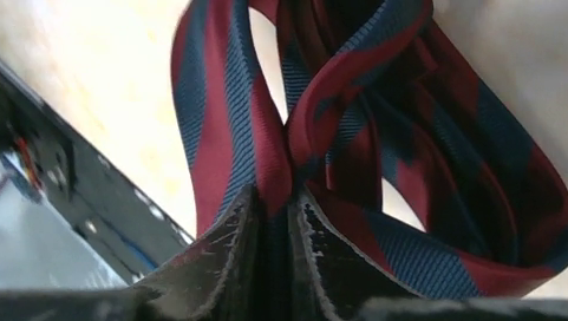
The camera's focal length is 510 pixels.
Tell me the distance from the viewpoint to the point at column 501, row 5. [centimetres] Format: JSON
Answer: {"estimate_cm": 15.1}
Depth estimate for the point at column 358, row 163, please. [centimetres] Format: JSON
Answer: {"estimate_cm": 15.6}
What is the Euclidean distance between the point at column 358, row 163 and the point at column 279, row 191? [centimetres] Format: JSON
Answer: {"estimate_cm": 3.9}
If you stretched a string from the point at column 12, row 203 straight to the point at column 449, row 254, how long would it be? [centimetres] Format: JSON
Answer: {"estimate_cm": 57.1}
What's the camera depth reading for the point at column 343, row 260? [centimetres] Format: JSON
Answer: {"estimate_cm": 9.1}
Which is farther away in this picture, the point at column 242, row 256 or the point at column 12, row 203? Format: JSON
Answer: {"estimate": "point at column 12, row 203"}
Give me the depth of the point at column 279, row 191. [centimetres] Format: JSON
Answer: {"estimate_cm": 12.5}
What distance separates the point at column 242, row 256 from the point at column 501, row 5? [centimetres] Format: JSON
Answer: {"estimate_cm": 11.4}
